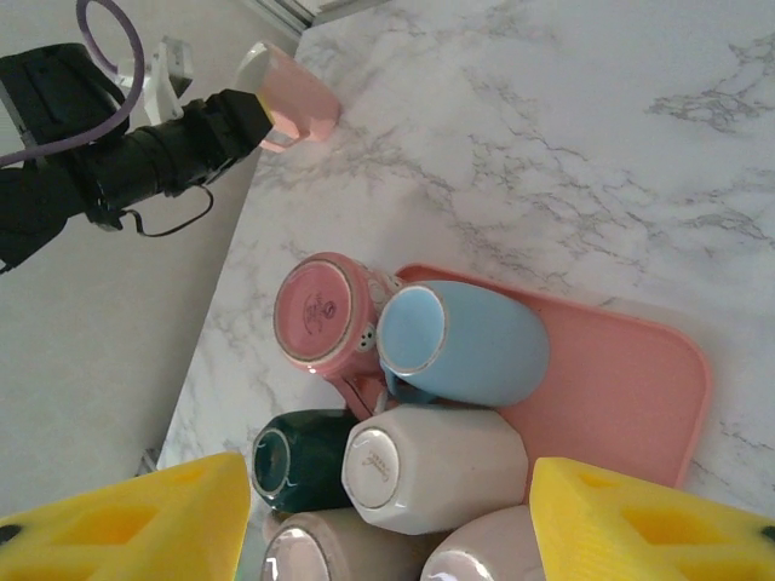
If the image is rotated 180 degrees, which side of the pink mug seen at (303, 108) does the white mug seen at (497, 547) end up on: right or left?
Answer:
Left.
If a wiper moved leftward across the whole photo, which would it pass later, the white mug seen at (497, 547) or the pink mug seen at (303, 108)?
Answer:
The pink mug.
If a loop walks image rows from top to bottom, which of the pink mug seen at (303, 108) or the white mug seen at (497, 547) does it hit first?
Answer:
The pink mug.
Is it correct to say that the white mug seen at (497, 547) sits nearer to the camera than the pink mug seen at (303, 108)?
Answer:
Yes.
